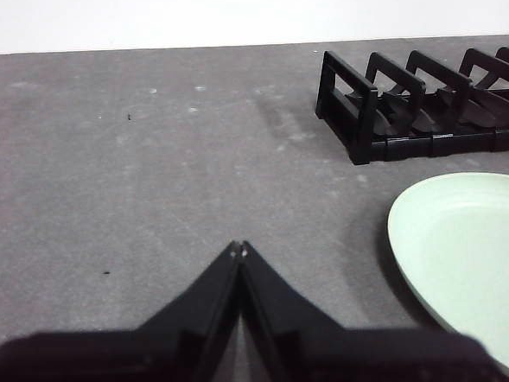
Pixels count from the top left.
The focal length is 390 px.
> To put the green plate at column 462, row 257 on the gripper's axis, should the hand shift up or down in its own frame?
Shift down.
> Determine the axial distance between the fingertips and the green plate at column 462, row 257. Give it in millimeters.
Around 129mm forward.
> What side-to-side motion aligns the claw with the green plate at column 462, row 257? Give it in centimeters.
16.0cm to the right.
